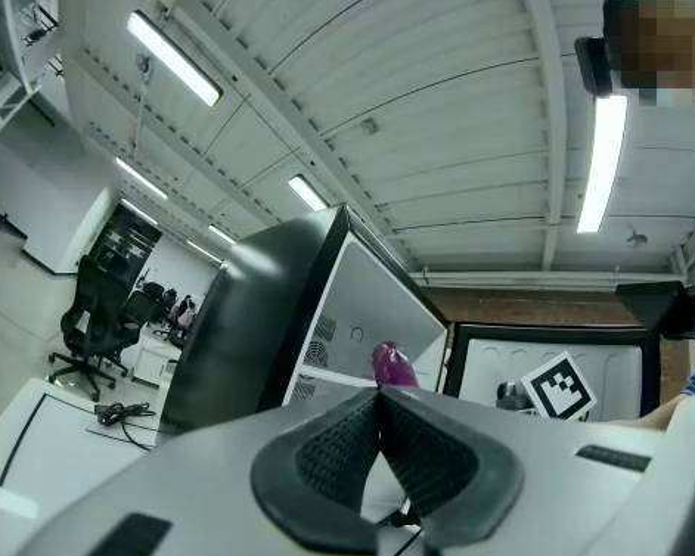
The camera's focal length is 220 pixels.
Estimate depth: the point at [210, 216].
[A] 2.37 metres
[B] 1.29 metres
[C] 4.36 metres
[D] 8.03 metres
C
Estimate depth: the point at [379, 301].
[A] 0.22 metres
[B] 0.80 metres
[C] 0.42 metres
C
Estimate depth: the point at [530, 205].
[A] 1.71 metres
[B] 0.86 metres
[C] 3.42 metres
A
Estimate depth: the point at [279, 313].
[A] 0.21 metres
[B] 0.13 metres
A
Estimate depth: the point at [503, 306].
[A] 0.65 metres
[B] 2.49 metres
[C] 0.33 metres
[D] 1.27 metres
B
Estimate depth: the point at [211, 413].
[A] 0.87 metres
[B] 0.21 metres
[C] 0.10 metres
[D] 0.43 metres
B
